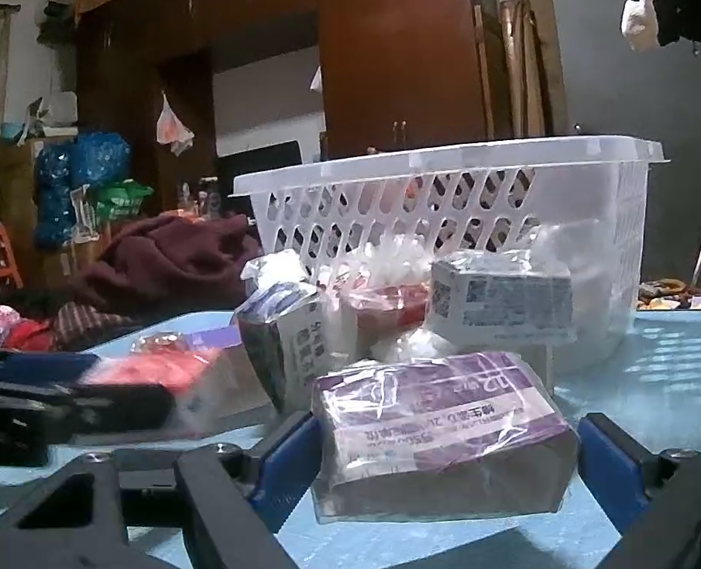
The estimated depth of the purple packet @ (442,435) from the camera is 0.13 metres.
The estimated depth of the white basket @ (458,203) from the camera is 0.31 metres.
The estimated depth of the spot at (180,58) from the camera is 3.21 metres.
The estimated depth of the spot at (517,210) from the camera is 0.29 metres.
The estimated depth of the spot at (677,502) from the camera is 0.07 metres.
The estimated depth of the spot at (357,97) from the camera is 2.69 metres.
